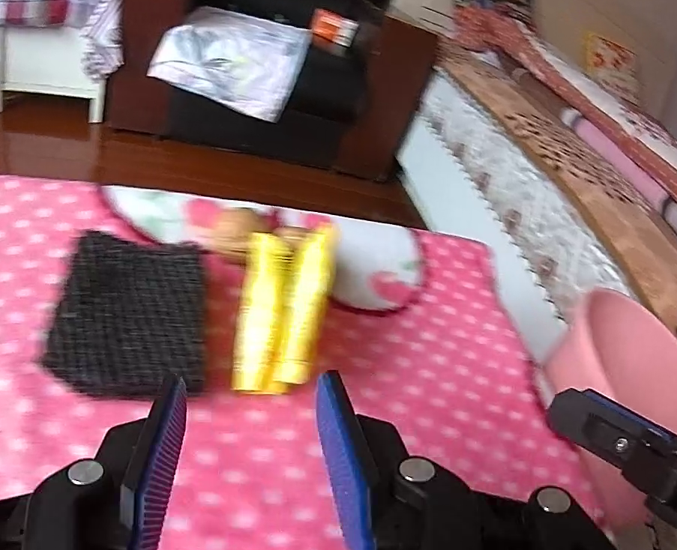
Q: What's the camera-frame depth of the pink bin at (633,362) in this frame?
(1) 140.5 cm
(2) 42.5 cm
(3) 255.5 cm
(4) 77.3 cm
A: 2
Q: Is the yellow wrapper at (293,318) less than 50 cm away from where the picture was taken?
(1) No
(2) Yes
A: 2
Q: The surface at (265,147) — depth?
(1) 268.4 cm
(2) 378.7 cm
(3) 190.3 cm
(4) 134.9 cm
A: 4
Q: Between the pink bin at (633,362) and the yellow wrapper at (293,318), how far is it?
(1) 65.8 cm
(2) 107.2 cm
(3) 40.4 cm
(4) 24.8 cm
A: 3
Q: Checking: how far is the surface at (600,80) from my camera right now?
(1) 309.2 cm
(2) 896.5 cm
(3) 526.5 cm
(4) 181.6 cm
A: 4
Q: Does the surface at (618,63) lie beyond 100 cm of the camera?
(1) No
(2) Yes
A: 2
